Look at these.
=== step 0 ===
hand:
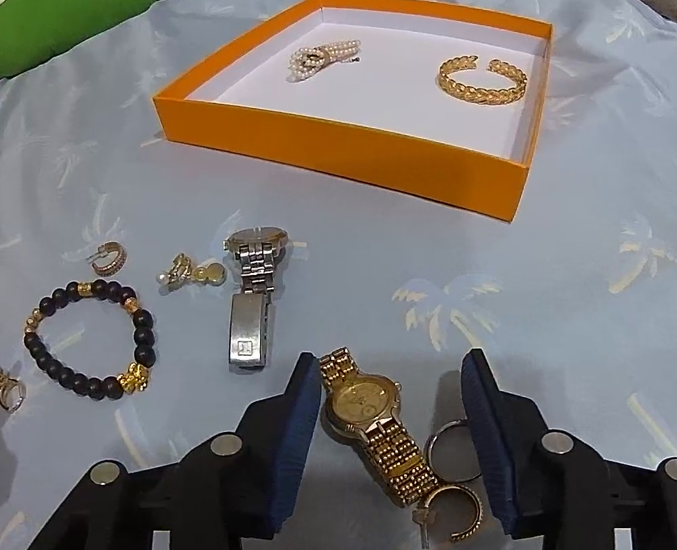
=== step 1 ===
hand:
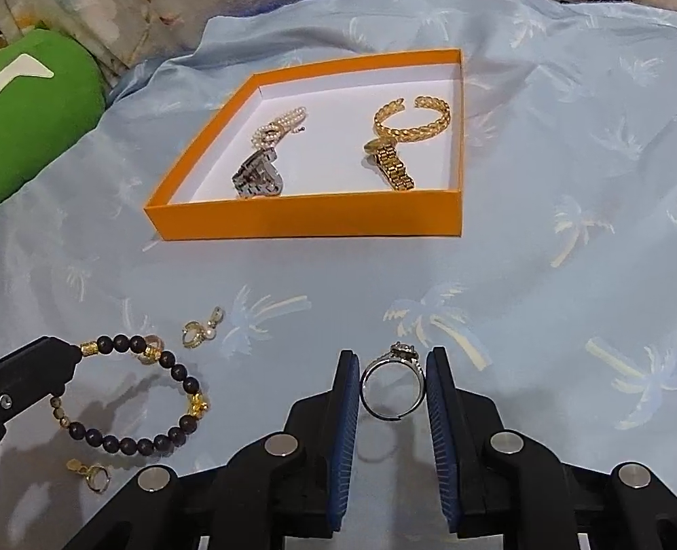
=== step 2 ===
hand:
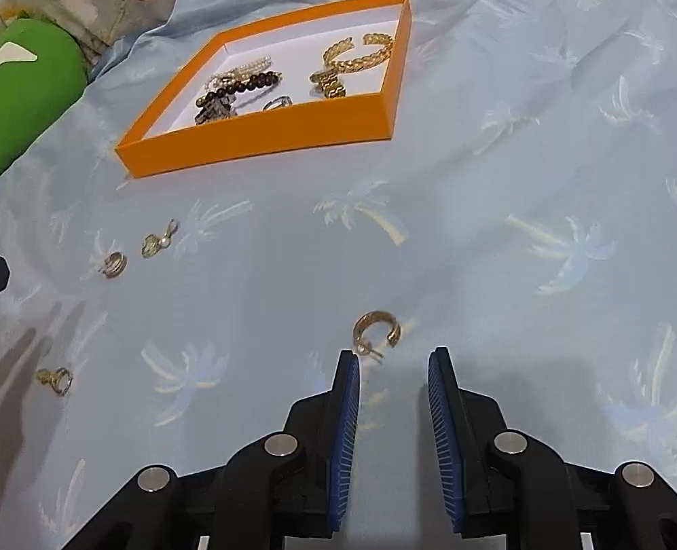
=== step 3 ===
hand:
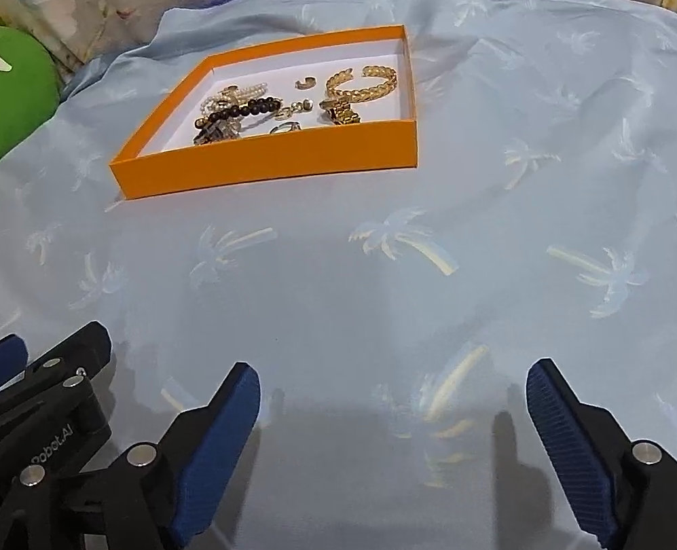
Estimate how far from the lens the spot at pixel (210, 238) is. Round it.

Estimated at 0.22 metres.

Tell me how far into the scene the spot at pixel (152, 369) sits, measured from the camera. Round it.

It's roughly 0.17 metres from the lens.

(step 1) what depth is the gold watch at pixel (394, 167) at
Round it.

The camera is 0.26 metres from the gold watch at pixel (394, 167).

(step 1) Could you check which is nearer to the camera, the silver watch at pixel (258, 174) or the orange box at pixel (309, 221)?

Pretty sure it's the orange box.

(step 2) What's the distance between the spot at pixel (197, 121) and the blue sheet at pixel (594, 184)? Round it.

I'd say 0.28 metres.

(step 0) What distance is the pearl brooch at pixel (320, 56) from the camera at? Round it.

It's roughly 0.27 metres from the lens.

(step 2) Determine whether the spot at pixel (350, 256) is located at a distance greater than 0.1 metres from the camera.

yes

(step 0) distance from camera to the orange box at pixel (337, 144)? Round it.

It's 0.18 metres away.

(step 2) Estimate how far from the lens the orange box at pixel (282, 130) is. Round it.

About 0.24 metres.

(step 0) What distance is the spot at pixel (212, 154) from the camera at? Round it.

That's 0.22 metres.

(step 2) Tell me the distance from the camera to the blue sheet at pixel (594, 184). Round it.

Somewhere near 0.17 metres.

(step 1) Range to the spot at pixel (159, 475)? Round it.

Approximately 0.07 metres.

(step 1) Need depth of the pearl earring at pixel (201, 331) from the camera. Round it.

0.22 metres or so.

